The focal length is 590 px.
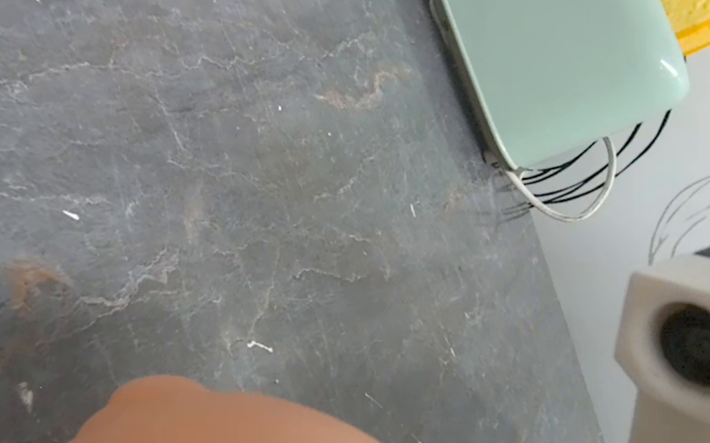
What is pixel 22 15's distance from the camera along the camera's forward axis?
172mm

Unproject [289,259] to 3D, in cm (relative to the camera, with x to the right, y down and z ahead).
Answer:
(-3.1, 1.6, 26.4)

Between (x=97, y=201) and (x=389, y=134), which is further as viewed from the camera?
(x=389, y=134)

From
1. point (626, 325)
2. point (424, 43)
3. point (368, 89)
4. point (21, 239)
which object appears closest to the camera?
point (21, 239)

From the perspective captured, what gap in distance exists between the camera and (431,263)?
1.357 ft

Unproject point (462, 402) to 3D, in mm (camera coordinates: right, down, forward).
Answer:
(62, 105, 384)

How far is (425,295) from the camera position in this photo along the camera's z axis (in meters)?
0.386

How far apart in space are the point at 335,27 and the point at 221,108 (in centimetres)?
16.4

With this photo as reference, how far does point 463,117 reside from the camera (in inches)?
23.45

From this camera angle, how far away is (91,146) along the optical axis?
7.13 inches

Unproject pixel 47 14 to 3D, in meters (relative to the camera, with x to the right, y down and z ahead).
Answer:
(-0.103, -0.065, 0.181)

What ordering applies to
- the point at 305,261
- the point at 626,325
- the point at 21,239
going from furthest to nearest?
the point at 305,261
the point at 626,325
the point at 21,239

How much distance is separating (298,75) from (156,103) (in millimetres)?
125

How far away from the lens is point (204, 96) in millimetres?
245

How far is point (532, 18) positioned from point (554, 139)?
10.4 cm

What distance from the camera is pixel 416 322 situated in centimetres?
36.0

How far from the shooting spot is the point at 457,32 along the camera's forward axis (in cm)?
58.8

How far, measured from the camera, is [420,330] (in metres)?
0.363

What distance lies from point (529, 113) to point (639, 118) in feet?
0.295

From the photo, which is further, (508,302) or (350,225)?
(508,302)

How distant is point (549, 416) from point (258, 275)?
1.234 ft

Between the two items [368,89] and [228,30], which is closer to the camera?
[228,30]

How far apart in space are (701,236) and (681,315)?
603mm
